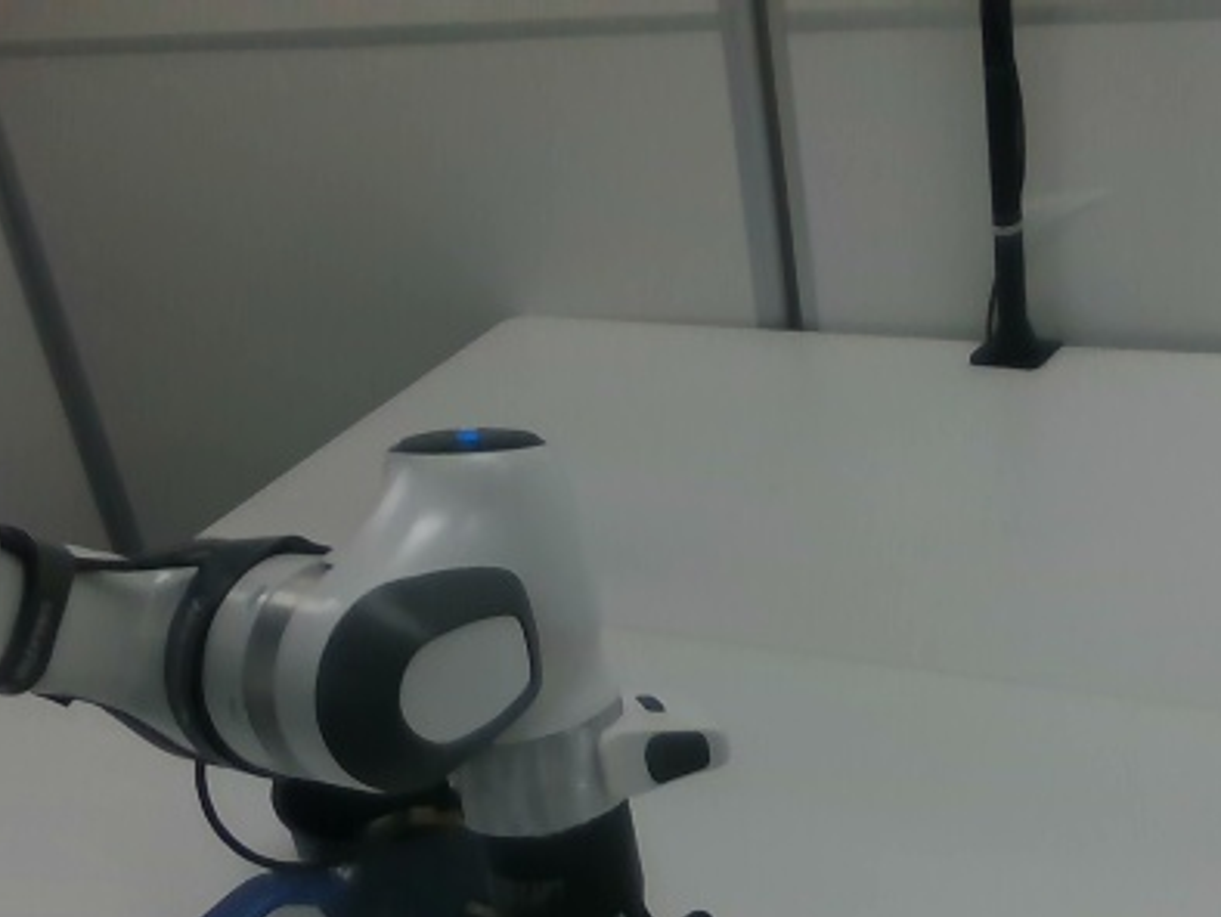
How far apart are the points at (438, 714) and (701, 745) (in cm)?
15.5
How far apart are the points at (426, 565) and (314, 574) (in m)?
0.045
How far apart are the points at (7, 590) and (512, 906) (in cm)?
27.0
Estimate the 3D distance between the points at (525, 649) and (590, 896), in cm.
14.0
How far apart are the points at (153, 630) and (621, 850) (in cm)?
23.4
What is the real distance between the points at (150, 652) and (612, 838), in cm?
22.3
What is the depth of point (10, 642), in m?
0.740
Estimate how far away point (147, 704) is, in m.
0.805
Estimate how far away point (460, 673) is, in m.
0.768
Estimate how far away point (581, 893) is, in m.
0.876
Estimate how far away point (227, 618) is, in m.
0.776
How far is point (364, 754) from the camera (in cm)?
75.4
